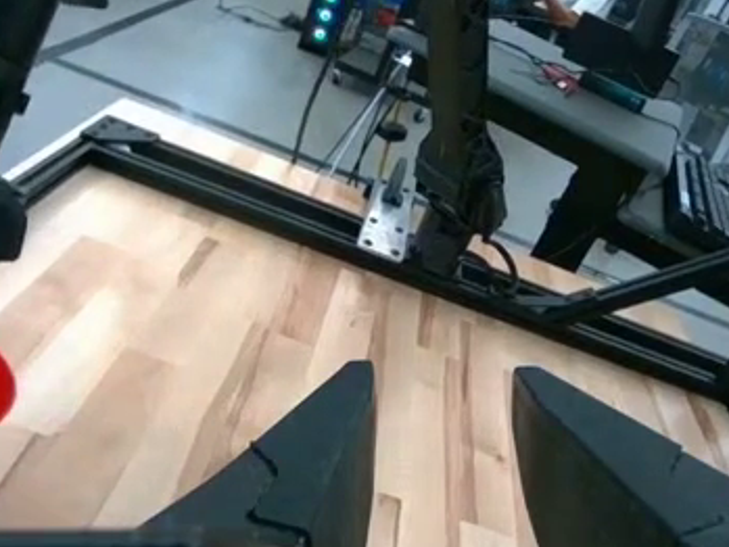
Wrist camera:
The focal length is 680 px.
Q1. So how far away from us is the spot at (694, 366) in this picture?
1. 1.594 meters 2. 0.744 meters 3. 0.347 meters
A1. 2.

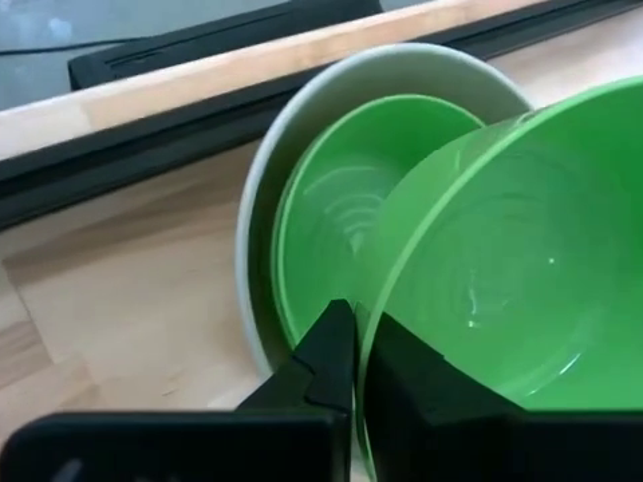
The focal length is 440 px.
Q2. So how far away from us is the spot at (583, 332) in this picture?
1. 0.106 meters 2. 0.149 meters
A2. 2.

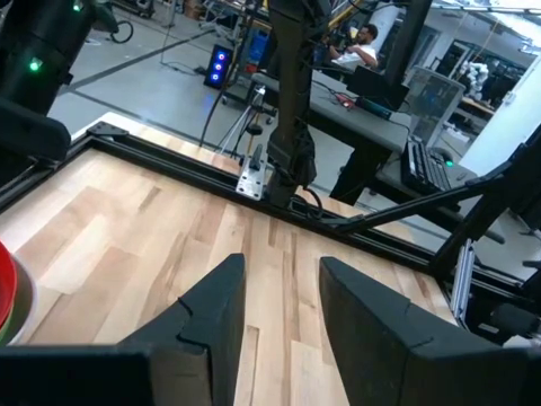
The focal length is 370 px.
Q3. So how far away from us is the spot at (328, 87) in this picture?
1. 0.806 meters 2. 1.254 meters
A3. 2.

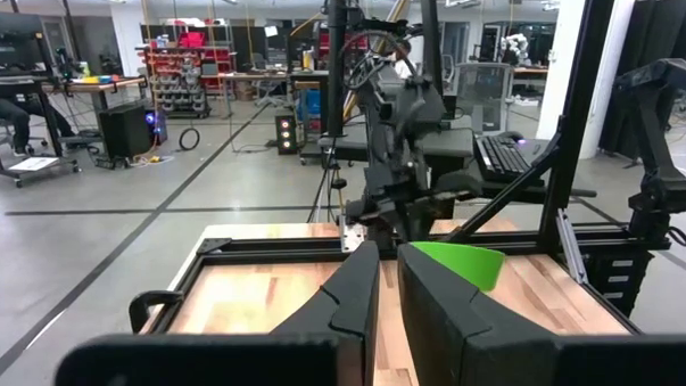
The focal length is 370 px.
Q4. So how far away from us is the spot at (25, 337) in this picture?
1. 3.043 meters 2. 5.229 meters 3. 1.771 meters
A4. 3.

